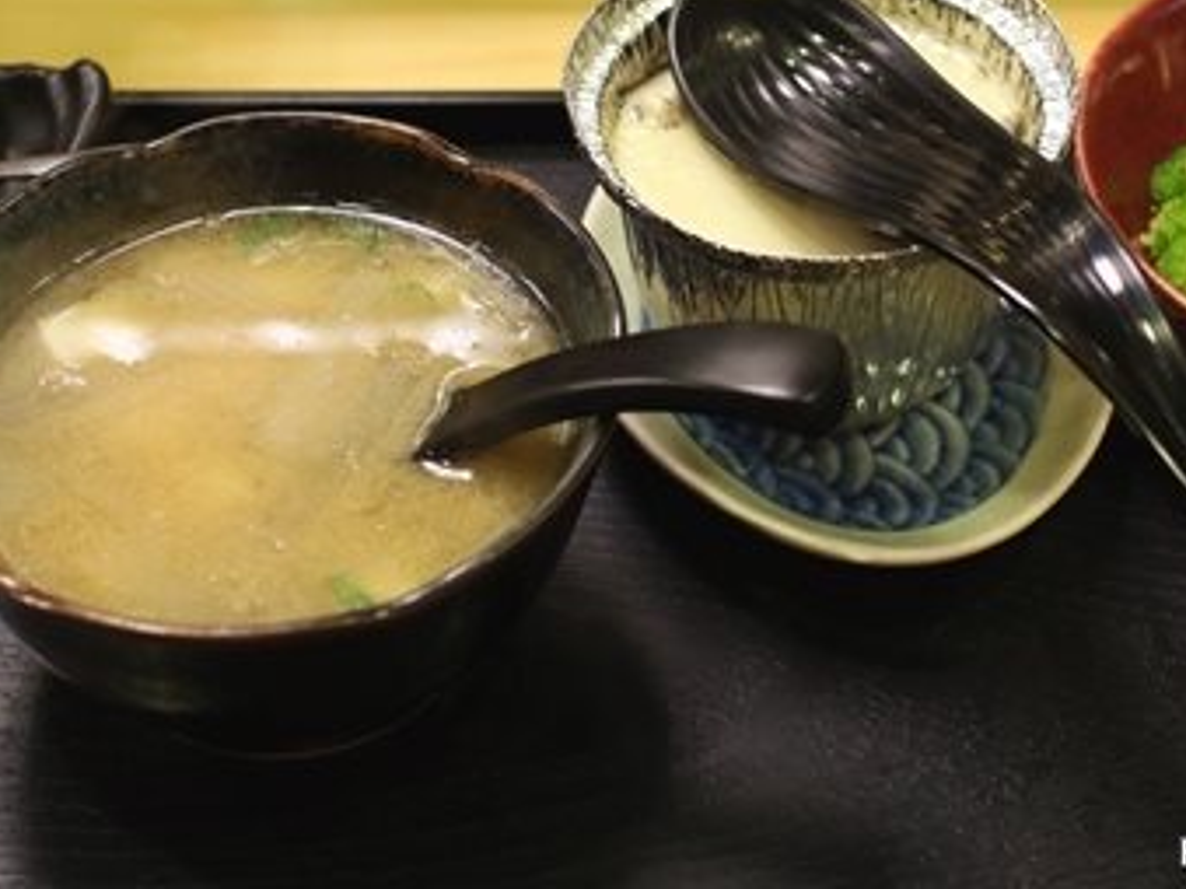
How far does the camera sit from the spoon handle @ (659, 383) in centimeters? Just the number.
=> 58.3
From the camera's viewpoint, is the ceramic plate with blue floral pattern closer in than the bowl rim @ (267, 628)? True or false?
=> False
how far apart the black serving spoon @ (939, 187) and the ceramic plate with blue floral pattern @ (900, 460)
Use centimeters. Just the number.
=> 5.7
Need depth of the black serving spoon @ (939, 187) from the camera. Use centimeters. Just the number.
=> 65.7
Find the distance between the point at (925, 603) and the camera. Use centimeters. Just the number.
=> 66.0
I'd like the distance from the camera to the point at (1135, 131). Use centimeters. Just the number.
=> 75.4
